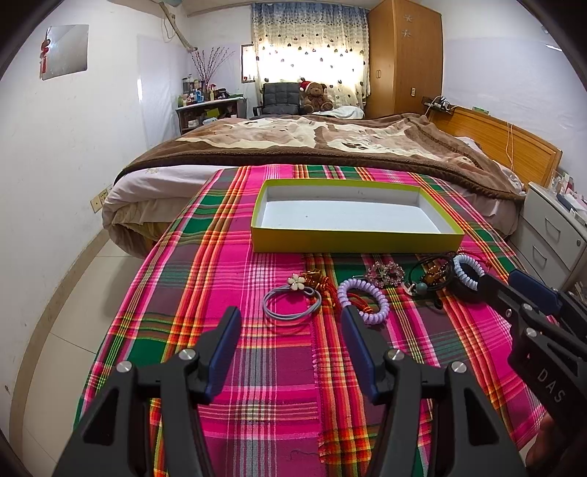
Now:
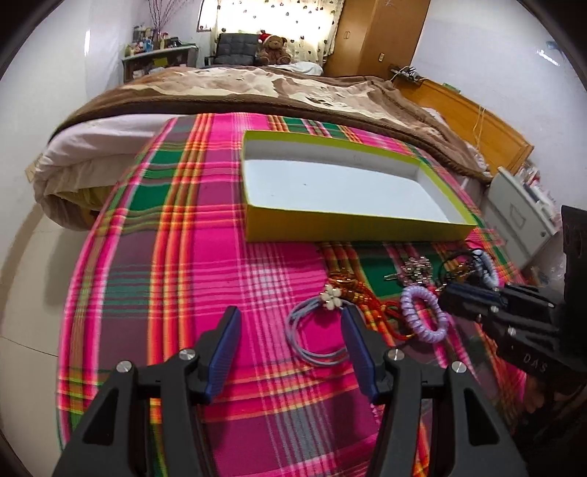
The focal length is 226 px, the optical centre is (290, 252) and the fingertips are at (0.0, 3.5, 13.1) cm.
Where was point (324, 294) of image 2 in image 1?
[290, 279]
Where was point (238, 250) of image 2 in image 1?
[247, 256]
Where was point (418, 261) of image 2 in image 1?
[386, 264]
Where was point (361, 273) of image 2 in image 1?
[332, 273]
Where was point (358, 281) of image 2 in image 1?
[324, 276]
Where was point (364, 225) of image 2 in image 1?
[343, 239]
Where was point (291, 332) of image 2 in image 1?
[265, 302]
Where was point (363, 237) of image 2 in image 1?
[344, 250]
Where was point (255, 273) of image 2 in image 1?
[254, 269]
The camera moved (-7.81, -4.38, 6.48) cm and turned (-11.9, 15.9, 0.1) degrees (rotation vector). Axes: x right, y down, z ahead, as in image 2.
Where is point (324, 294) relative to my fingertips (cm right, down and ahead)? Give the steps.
Same point in image 1: (290, 279)
Lens distortion: small
Corrected for the turn = (290, 279) rotated by (11.9, -15.9, -0.1) degrees = (226, 232)
Disparity in x = 226 - 324 = -98 px
Pixels from centre = 226 - 290 = -64 px
Depth = (focal length * move right - pixels from centre * move ahead) / disparity = (226 * (-7.81) - (-64) * 6.48) / (-98) = (-1765.06 - (-414.72)) / (-98) = -1350.34 / (-98) = 13.8 cm
Right of the camera = (x - centre x) * depth / focal length = (324 - 290) * 13.8 / 226 = 2.1 cm
Down from the camera = (y - centre y) * depth / focal length = (294 - 252) * 13.8 / 226 = 2.6 cm
From the fingertips = (right, down, depth) - fingertips = (2.1, 2.6, 13.8) - (0.0, 3.5, 13.1) = (2.1, -0.9, 0.7) cm
Between the fingers? maybe
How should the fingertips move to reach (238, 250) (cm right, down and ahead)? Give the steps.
Same point in image 1: (247, 256)
Lens distortion: small
Corrected for the turn = (247, 256) rotated by (11.9, -15.9, -0.1) degrees = (175, 206)
Disparity in x = 175 - 238 = -63 px
Pixels from centre = 175 - 290 = -115 px
Depth = (focal length * move right - pixels from centre * move ahead) / disparity = (226 * (-7.81) - (-115) * 6.48) / (-63) = (-1765.06 - (-745.2)) / (-63) = -1019.86 / (-63) = 16.2 cm
Right of the camera = (x - centre x) * depth / focal length = (238 - 290) * 16.2 / 226 = -3.7 cm
Down from the camera = (y - centre y) * depth / focal length = (250 - 252) * 16.2 / 226 = -0.1 cm
From the fingertips = (right, down, depth) - fingertips = (-3.7, -0.1, 16.2) - (0.0, 3.5, 13.1) = (-3.7, -3.6, 3.1) cm
Between the fingers? no
